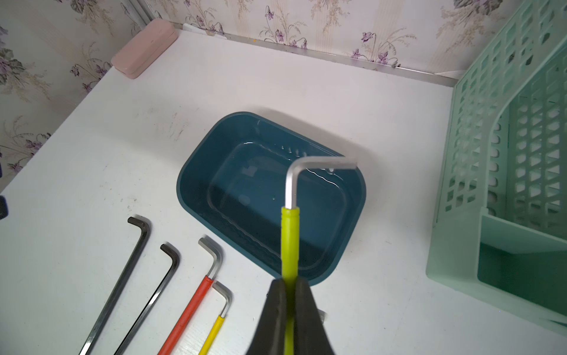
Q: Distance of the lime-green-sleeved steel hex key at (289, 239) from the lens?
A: 8.3 cm
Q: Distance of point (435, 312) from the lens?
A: 24.8 cm
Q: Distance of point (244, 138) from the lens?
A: 36.4 cm
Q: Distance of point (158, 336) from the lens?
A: 27.6 cm
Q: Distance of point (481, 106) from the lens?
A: 25.2 cm
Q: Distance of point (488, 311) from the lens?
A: 24.2 cm
